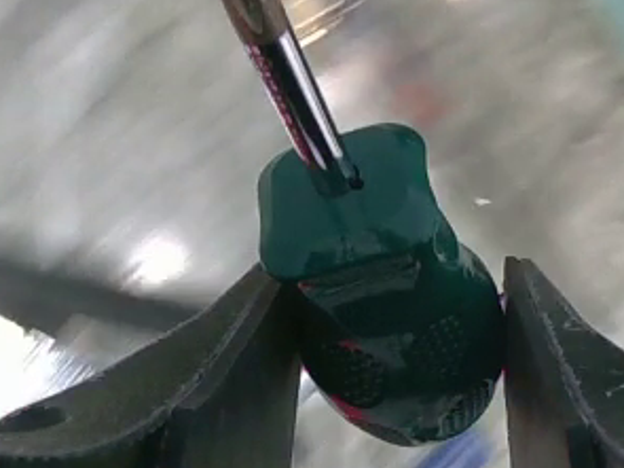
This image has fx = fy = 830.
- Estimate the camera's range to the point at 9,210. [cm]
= 29.8
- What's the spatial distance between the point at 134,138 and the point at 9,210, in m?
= 0.047
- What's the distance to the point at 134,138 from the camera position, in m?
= 0.304
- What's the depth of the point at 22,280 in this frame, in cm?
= 30.5
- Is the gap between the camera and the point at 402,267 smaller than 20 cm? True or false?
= true
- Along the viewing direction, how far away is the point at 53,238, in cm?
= 30.5
